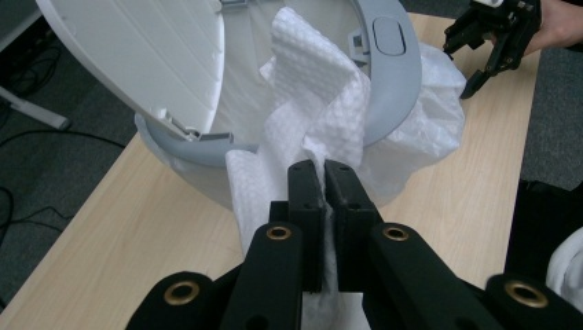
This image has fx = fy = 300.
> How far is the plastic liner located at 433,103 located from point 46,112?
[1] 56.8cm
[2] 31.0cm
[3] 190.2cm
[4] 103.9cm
3
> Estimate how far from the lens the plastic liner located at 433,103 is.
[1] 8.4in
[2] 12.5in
1
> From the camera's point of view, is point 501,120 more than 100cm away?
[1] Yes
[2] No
2
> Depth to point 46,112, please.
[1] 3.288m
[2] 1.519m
2
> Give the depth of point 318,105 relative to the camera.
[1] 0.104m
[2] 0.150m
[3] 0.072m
2
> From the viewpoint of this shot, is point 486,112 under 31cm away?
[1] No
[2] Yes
1
